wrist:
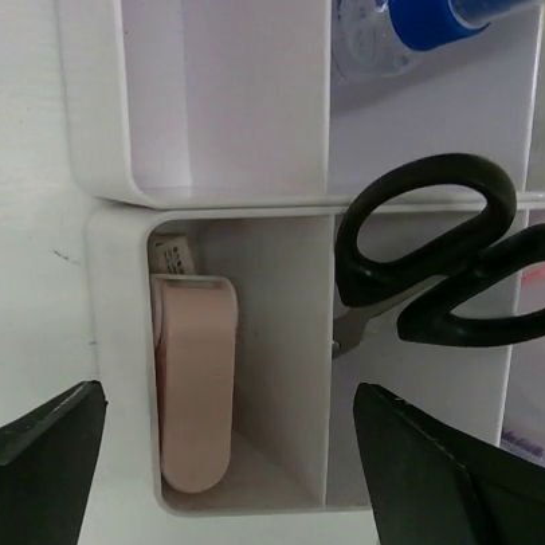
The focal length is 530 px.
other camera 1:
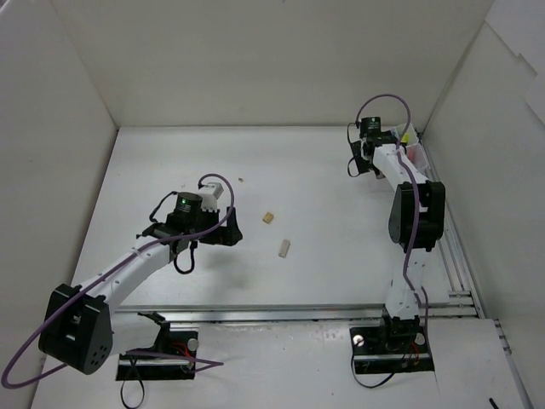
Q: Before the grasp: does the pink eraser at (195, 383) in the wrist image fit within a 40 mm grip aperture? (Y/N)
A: Y
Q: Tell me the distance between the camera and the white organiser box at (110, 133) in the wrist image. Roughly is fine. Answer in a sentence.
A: The image puts the white organiser box at (110, 133) in the wrist image at a depth of 145 mm.
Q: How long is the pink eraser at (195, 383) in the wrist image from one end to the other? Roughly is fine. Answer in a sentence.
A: Measured along its longest side, the pink eraser at (195, 383) in the wrist image is about 69 mm.
